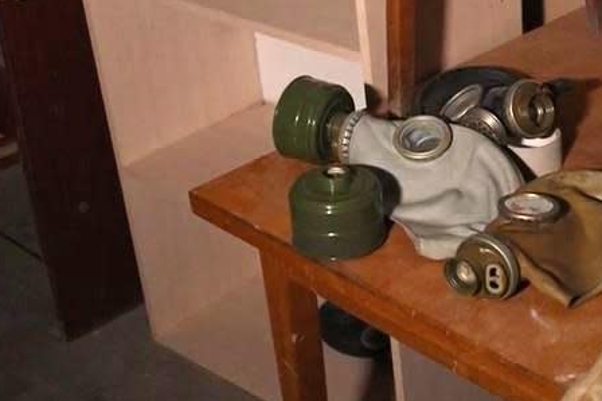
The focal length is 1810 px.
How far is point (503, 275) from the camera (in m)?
2.063
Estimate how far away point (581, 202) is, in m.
2.161
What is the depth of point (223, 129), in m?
3.108
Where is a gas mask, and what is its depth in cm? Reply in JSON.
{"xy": [402, 160], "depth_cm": 225.2}
